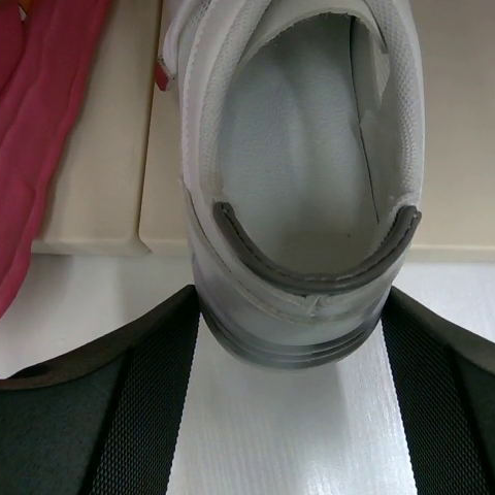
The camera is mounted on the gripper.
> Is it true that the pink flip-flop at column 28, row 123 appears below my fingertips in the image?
no
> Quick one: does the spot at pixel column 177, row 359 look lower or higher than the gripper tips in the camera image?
lower
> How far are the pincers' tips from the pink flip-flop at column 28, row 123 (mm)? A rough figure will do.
114
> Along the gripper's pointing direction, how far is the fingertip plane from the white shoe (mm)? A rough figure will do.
80
